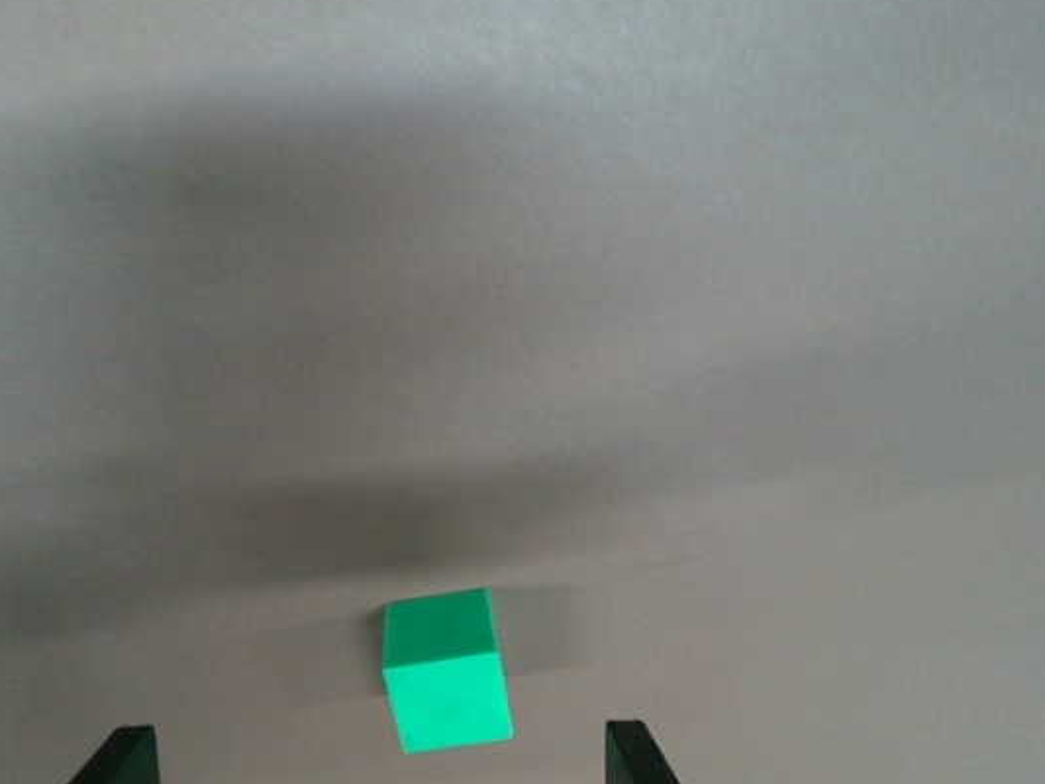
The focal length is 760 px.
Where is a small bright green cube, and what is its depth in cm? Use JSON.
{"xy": [440, 657], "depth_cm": 23.0}
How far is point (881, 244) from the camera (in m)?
0.21
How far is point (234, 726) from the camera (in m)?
0.28
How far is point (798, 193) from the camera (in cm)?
20.3
